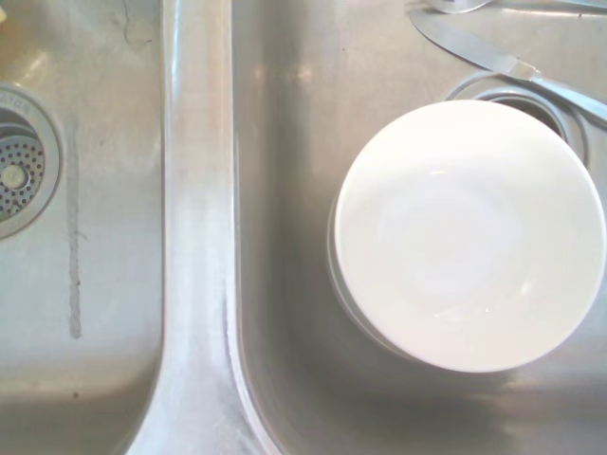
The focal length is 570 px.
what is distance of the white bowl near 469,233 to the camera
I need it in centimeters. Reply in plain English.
The camera sees the white bowl near 469,233 at a depth of 35.6 centimeters.
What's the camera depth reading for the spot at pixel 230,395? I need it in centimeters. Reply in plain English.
In camera coordinates, the spot at pixel 230,395 has a depth of 22.6 centimeters.
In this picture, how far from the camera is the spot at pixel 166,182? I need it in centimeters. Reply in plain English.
Seen from the camera, the spot at pixel 166,182 lies at a depth of 23.4 centimeters.
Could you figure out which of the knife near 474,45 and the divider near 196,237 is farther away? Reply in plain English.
Ranking the knife near 474,45 and the divider near 196,237 by depth, the farther comes out as the knife.
